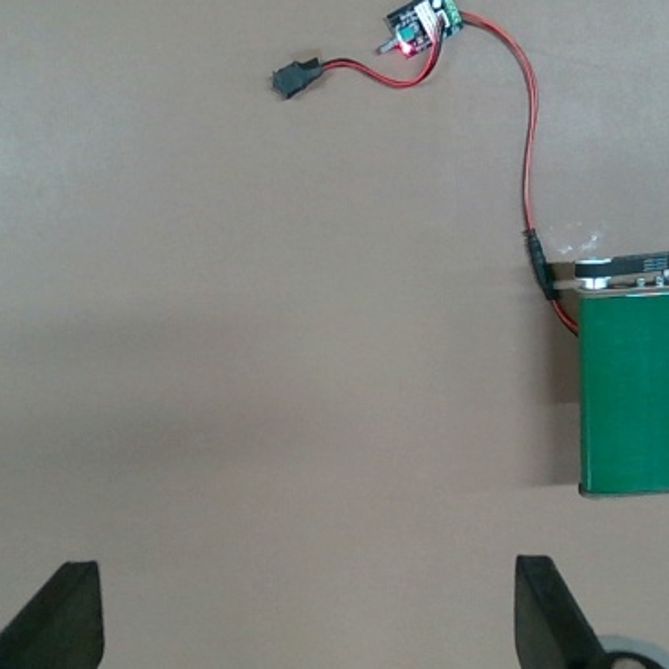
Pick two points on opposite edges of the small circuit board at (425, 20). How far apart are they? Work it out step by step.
True size: about 6.2 cm
Opposite edges: (380, 45), (455, 5)
Size in the image = sqrt((455 - 380)^2 + (45 - 5)^2) = 85 px
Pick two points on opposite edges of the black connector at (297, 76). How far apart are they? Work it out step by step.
True size: about 3.8 cm
Opposite edges: (276, 87), (321, 65)
Size in the image = sqrt((321 - 276)^2 + (87 - 65)^2) = 50 px
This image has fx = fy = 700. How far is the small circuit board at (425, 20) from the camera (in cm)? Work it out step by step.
Distance = focal length * true size / size in the image = 700 * 6.2 / 85 = 51.1 cm
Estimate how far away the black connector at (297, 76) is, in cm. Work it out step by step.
Distance = focal length * true size / size in the image = 700 * 3.8 / 50 = 53.2 cm
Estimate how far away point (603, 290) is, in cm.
50.1
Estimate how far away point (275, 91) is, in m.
0.542
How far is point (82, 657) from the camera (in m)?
0.140
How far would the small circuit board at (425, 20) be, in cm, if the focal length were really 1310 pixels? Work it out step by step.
Distance = focal length * true size / size in the image = 1310 * 6.2 / 85 = 95.6 cm
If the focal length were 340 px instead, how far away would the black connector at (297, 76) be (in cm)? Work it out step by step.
Distance = focal length * true size / size in the image = 340 * 3.8 / 50 = 25.8 cm
